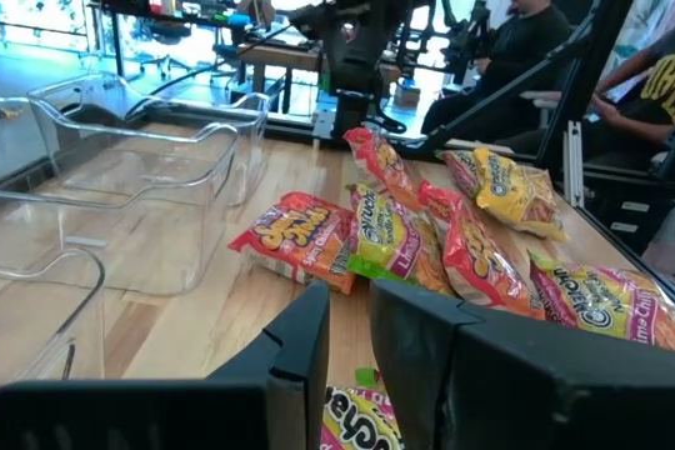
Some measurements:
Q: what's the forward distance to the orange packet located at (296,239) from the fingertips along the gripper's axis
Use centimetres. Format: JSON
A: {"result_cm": 26.3}
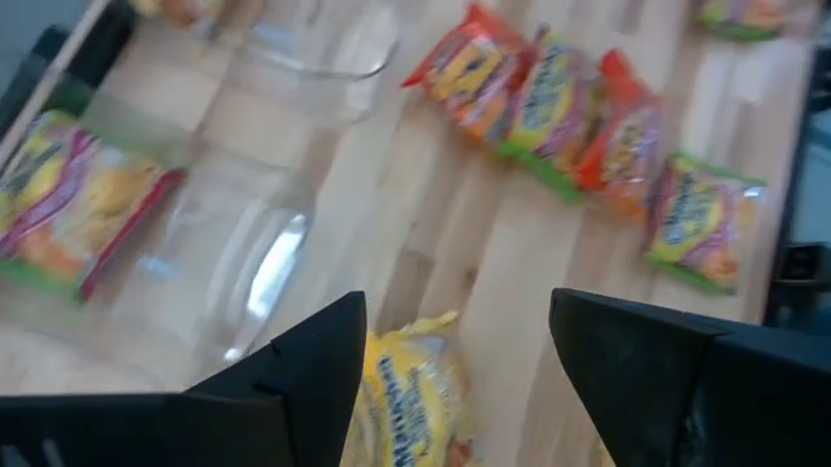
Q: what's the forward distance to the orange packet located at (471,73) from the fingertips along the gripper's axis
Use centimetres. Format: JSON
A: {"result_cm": 35.3}
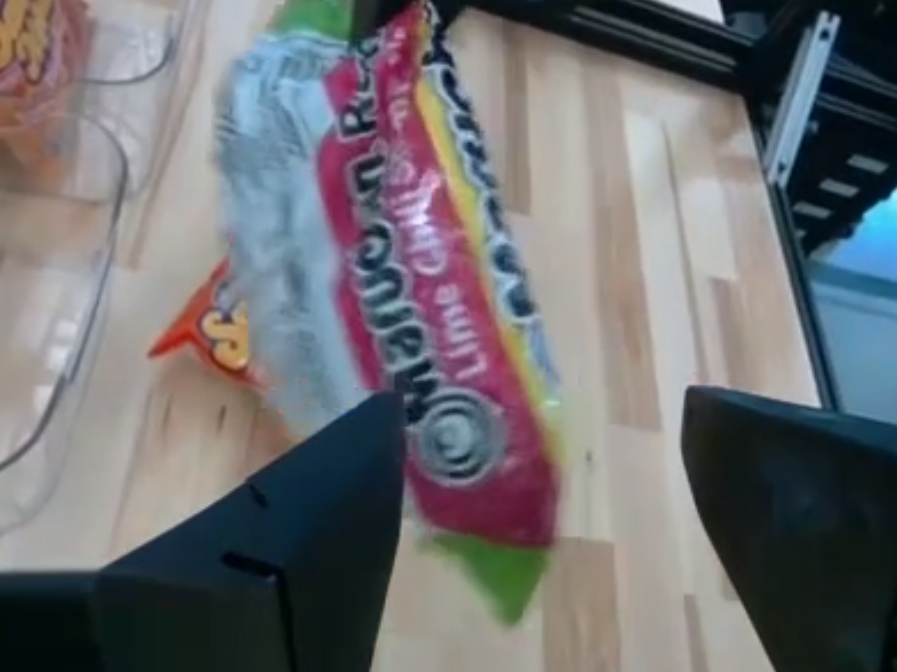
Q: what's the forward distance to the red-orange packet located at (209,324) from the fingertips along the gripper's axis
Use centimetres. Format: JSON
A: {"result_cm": 24.6}
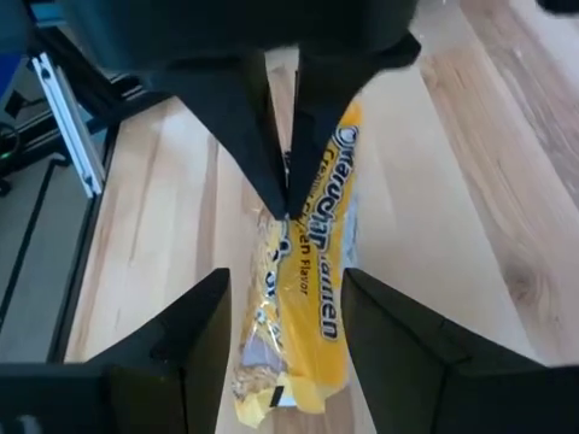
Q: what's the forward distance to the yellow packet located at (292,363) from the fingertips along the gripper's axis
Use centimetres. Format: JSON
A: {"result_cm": 1.7}
